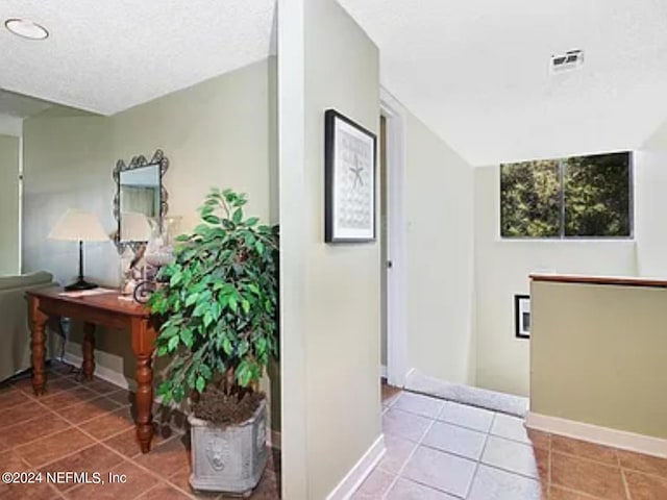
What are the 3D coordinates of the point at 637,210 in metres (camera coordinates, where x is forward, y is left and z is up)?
(4.93, -3.78, 0.49)

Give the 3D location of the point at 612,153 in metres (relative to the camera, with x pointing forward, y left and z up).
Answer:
(5.09, -3.57, 1.24)

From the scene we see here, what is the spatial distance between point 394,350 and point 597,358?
4.32 feet

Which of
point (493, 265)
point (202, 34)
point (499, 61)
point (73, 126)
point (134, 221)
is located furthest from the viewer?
point (493, 265)

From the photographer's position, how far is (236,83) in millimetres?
2363

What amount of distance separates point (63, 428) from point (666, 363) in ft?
11.3

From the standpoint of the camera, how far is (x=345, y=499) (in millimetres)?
1736

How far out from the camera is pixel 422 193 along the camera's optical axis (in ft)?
11.5

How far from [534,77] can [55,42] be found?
2737 millimetres

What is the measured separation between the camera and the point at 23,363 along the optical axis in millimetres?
3131

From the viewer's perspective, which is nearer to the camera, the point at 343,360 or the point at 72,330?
the point at 343,360

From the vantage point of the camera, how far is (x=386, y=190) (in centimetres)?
313

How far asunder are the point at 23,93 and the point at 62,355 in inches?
88.9

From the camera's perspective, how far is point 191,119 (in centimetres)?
260

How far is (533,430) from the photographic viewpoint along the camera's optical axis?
7.75ft

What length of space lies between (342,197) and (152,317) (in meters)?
1.22

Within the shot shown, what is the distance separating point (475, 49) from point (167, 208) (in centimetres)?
216

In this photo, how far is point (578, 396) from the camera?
2.29 m

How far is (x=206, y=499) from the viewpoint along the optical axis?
175cm

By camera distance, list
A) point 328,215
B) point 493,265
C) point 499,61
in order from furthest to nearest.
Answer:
point 493,265
point 499,61
point 328,215

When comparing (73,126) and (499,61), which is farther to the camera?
(73,126)

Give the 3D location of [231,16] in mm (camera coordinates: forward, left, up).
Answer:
(1770, 453, 1044)

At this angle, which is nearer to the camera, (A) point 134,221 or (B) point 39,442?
(B) point 39,442
